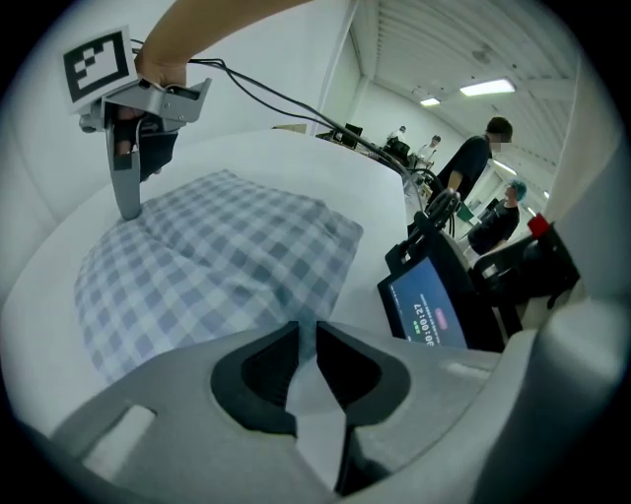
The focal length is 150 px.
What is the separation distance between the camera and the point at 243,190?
0.197m

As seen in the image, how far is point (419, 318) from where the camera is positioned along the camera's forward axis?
11.0 cm

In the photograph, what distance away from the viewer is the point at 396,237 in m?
0.230

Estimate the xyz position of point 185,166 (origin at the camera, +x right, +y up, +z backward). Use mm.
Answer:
(-255, 166, -219)

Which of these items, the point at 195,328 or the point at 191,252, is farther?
the point at 191,252

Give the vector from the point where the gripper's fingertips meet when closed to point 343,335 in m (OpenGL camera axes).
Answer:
(0.010, 0.001, 0.028)

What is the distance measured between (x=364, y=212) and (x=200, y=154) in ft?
1.292

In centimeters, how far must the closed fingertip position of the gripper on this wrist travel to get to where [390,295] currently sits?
7.9

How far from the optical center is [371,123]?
325.0 centimetres

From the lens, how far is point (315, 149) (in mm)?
429

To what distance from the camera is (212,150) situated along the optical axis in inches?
11.41

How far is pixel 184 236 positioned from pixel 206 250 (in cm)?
2.8

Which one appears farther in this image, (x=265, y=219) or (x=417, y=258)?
(x=265, y=219)

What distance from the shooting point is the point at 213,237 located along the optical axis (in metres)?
0.131

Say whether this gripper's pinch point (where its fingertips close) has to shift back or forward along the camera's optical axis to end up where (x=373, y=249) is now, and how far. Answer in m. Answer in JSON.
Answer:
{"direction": "forward", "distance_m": 0.087}

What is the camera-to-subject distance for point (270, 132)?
0.492m

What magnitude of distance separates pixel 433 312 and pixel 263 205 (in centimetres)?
21.8

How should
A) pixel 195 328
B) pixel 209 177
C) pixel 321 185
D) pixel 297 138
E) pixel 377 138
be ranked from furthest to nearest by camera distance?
pixel 377 138 > pixel 297 138 > pixel 321 185 > pixel 209 177 > pixel 195 328

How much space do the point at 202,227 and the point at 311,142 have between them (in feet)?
1.738

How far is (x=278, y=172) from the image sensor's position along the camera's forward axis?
0.264 m

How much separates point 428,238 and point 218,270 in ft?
0.649

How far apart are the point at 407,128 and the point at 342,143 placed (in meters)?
2.278

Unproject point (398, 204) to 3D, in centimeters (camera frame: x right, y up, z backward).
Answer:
(20.5, 11.0, -32.1)

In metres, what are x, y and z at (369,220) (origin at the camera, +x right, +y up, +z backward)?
(0.093, 0.048, -0.237)

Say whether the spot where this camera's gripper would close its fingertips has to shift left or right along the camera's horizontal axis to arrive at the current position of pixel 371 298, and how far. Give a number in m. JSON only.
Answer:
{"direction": "right", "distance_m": 0.054}

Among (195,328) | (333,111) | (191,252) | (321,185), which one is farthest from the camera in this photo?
(333,111)
